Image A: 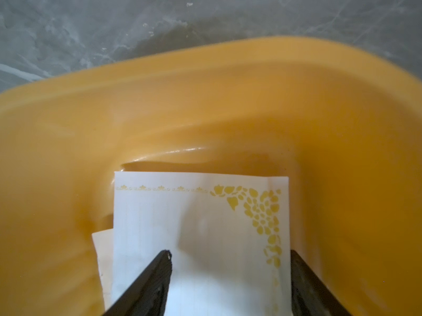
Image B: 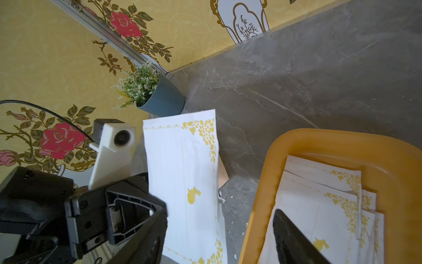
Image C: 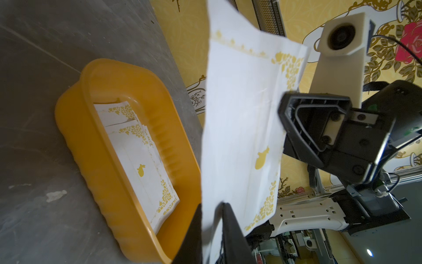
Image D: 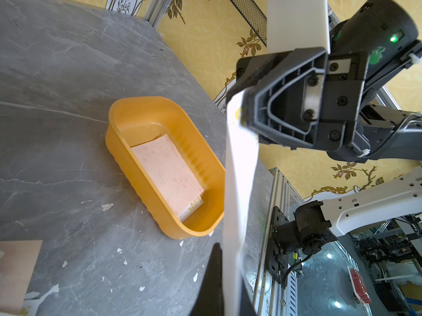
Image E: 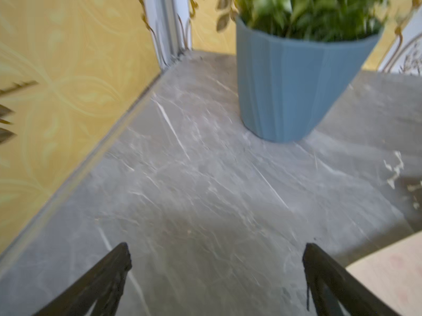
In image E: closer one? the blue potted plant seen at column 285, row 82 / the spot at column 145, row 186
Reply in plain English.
The blue potted plant seen at column 285, row 82, it seems.

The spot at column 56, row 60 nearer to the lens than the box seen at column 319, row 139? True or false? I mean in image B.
false

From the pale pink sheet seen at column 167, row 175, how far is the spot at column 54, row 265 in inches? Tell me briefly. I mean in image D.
Around 7.0 in.

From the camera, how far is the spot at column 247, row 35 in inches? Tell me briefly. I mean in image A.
Estimated at 4.5 in.

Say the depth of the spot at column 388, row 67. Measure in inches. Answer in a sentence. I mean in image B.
The depth is 9.4 in.

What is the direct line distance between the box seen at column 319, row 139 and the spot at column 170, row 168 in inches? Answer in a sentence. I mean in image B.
My estimate is 8.1 in.

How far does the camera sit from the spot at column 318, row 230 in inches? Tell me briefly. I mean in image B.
Depth: 8.0 in.

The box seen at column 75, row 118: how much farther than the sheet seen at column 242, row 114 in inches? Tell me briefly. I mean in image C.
Around 2.3 in deeper.

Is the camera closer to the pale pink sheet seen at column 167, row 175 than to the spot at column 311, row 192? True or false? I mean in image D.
true

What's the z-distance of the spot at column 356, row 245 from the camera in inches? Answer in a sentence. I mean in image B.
It's about 7.0 in away.

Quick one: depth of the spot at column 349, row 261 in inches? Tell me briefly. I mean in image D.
Roughly 28.6 in from the viewpoint.

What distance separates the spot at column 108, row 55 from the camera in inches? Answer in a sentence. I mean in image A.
It's roughly 5.3 in from the lens.

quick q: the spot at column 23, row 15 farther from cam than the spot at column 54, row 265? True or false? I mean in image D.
true

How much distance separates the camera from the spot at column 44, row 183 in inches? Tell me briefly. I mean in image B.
About 6.4 in.

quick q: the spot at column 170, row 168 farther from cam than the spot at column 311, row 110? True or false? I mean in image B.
false

